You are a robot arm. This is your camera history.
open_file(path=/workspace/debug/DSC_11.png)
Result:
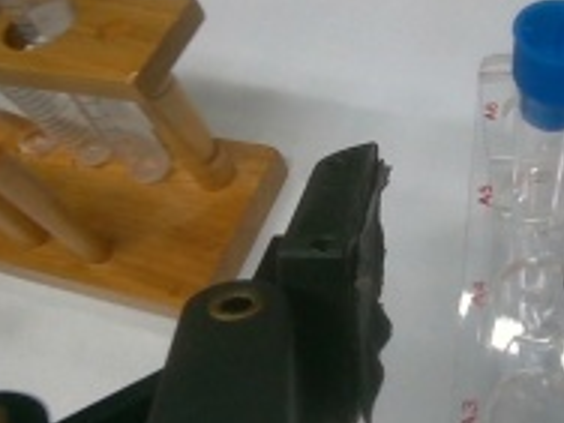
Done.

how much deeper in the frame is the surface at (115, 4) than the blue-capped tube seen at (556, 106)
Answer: Roughly 3.8 inches.
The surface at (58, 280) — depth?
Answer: Roughly 9.8 inches.
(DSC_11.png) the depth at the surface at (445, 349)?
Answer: Roughly 7.8 inches.
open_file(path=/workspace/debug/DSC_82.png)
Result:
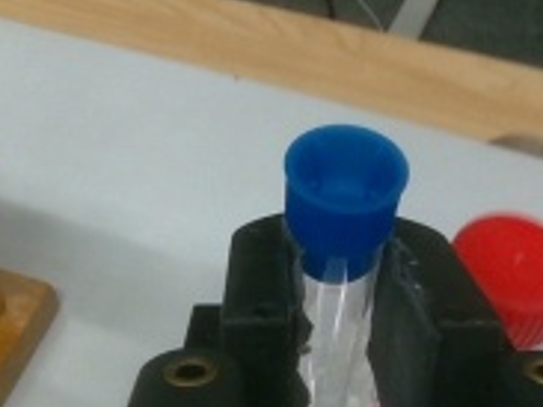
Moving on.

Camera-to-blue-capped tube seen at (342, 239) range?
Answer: Roughly 3.4 inches.
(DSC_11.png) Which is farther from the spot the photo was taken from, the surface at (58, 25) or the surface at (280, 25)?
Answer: The surface at (280, 25).
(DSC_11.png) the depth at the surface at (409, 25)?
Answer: Roughly 11.2 inches.
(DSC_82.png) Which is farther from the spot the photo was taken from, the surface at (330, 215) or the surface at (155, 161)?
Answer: The surface at (155, 161).
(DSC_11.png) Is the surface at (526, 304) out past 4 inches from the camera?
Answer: Yes.
